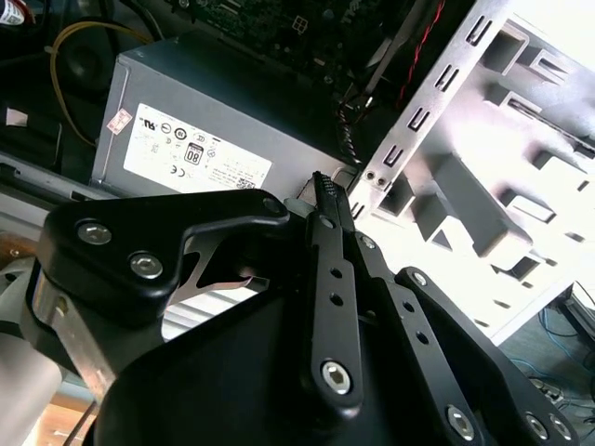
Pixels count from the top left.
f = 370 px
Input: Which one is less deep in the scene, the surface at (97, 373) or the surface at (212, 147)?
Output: The surface at (97, 373), I think.
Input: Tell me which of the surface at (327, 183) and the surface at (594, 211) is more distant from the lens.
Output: The surface at (594, 211) is the more distant one.
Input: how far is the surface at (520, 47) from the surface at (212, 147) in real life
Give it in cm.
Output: Around 24.4 cm, point to point.
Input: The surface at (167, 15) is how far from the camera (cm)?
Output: Maybe 30.2 cm.
